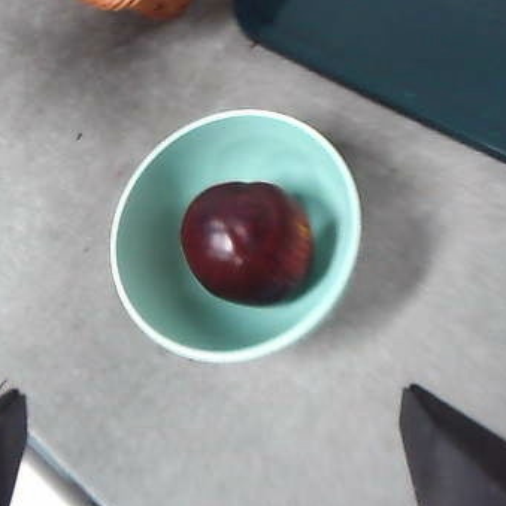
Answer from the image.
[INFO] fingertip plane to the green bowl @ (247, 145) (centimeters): 22.6
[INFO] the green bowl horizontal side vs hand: right
